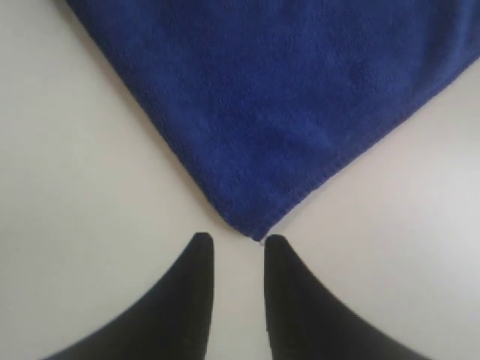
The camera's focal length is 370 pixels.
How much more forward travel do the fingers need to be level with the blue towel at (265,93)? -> 10.4 cm
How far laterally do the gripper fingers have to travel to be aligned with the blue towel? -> Right: 1.6 cm
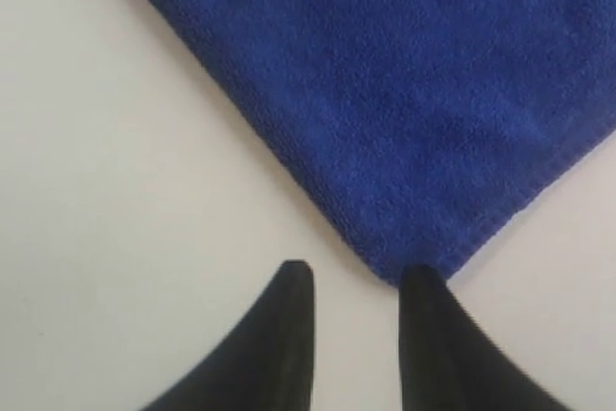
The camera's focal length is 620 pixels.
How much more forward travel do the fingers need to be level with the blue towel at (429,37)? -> 10.7 cm
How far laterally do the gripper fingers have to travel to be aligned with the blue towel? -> Right: 2.6 cm
